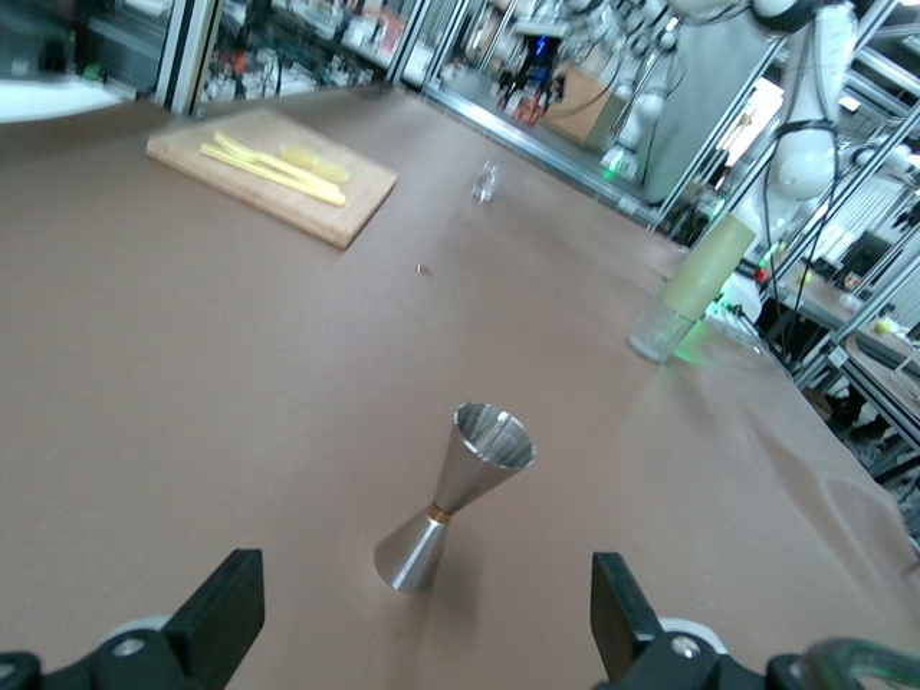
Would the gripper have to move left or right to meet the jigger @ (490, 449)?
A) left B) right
B)
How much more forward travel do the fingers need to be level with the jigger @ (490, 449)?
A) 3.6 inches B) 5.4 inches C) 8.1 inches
B)
